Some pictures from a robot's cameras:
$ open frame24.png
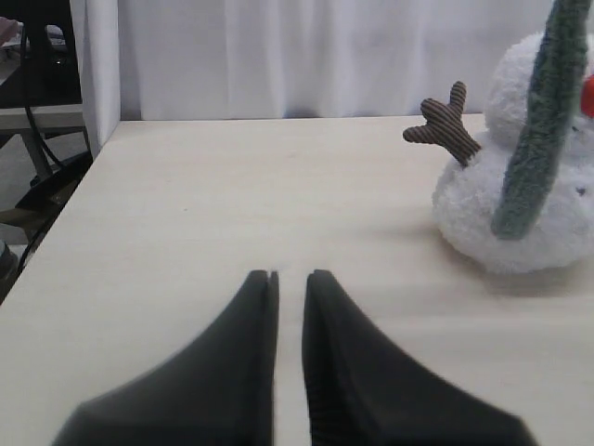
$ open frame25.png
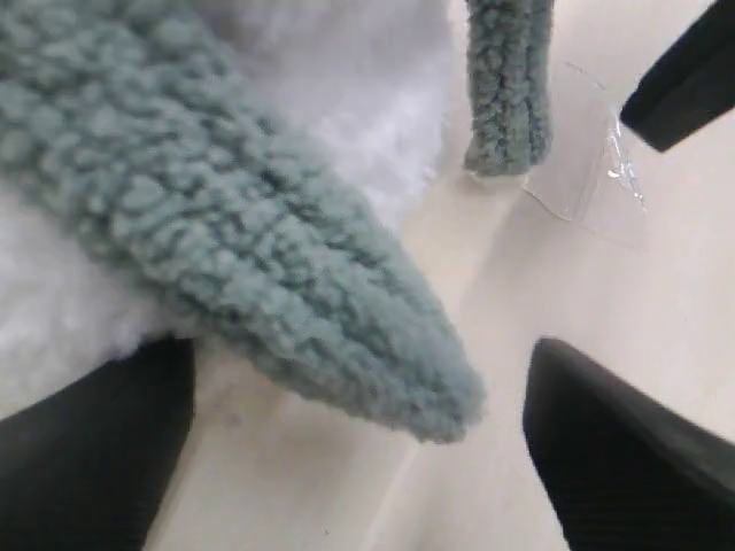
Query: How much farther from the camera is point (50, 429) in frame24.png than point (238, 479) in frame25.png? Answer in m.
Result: 0.122 metres.
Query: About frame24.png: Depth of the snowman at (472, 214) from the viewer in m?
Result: Approx. 0.361 metres.
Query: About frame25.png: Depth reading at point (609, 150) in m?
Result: Approx. 0.266 metres.
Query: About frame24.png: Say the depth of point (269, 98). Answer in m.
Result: Approx. 0.659 metres.
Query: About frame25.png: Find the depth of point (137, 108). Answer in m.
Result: Approx. 0.082 metres.
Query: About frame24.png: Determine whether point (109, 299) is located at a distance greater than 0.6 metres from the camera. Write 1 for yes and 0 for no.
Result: 0
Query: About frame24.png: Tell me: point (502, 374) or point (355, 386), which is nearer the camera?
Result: Point (355, 386).
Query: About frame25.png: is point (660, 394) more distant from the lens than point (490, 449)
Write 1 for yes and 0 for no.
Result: 1
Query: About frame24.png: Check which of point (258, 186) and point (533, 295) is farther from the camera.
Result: Point (258, 186).
